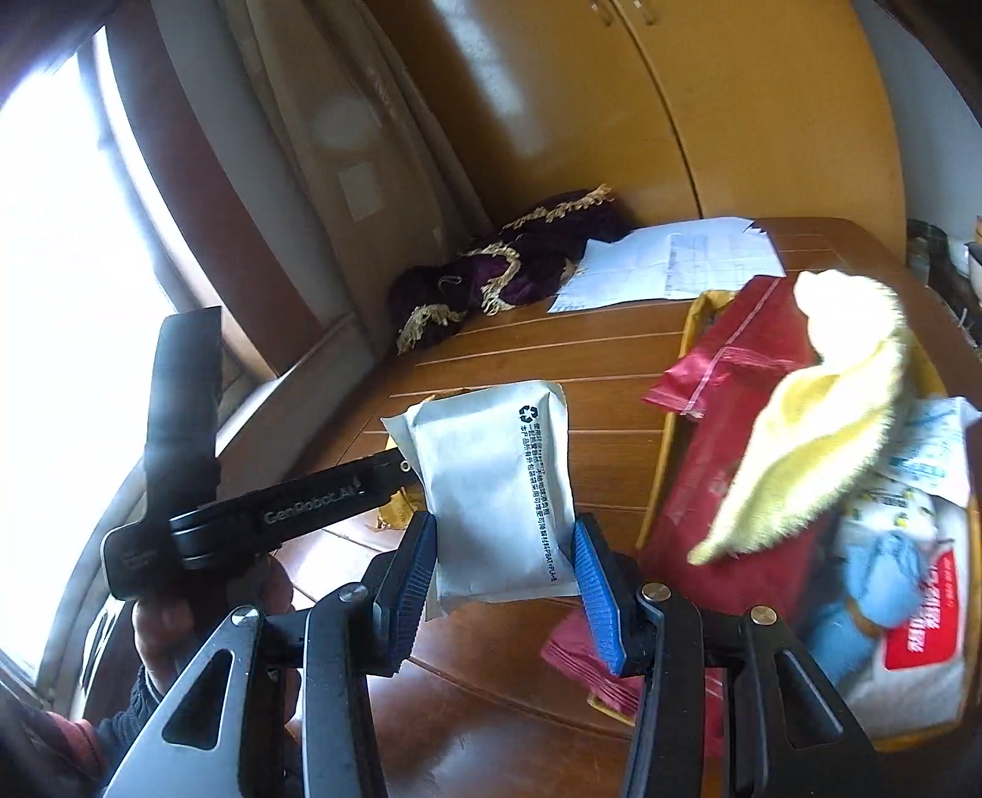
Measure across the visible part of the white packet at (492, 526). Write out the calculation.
Real size ≈ 6.9 cm
Opposite edges: (470, 392), (505, 601)
Size in pixels = √((505 - 470)² + (601 - 392)²) = 212 px
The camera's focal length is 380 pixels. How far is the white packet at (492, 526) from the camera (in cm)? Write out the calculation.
Distance = focal length × real size / size in pixels = 380 × 6.9 / 212 = 12.4 cm
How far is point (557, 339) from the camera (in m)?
0.397
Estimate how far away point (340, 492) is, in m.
0.120
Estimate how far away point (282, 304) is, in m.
0.441
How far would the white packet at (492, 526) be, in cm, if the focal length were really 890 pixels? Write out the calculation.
Distance = focal length × real size / size in pixels = 890 × 6.9 / 212 = 29.0 cm
